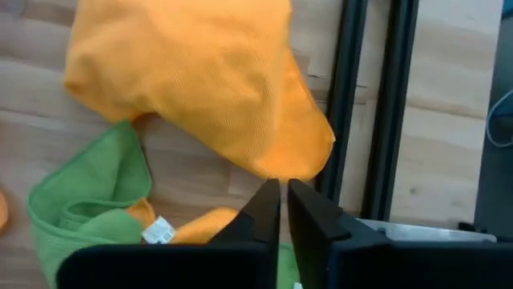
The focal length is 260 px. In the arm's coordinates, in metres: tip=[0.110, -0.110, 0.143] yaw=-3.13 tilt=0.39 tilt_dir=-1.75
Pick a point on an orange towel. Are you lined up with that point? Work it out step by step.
Orange towel: at (186, 59)
Where the gripper would land: (261, 167)
Gap right in the picture ≈ -0.063 m
Gap up in the picture ≈ 0.088 m
Picture right, in the arm's axes = (cos(yaw), sin(yaw)) = (cos(-3.13), sin(-3.13)) = (-1.000, -0.012)
Picture up, in the arm's axes = (-sin(yaw), cos(yaw)) = (0.012, -1.000)
Move = gap right × picture right + gap up × picture up = -0.063 × (-1.000, -0.012) + 0.088 × (0.012, -1.000) = (0.064, -0.087) m
Target = tip + move = (0.110, -0.110) + (0.064, -0.087) = (0.174, -0.197) m
Length of the move = √(0.064² + (-0.087)²) = 0.108 m
Lined up (within 0.02 m)? 0.108 ≥ 0.02, so no
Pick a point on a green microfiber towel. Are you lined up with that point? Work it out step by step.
Green microfiber towel: at (78, 200)
Where the gripper would land: (261, 167)
Gap right in the picture ≈ -0.156 m
Gap up in the picture ≈ -0.026 m
Picture right, in the arm's axes = (cos(yaw), sin(yaw)) = (cos(-3.13), sin(-3.13)) = (-1.000, -0.012)
Picture up, in the arm's axes = (-sin(yaw), cos(yaw)) = (0.012, -1.000)
Move = gap right × picture right + gap up × picture up = -0.156 × (-1.000, -0.012) + (-0.026) × (0.012, -1.000) = (0.156, 0.028) m
Target = tip + move = (0.110, -0.110) + (0.156, 0.028) = (0.266, -0.082) m
Length of the move = √(0.156² + 0.028²) = 0.158 m
Lined up (within 0.02 m)? 0.158 ≥ 0.02, so no
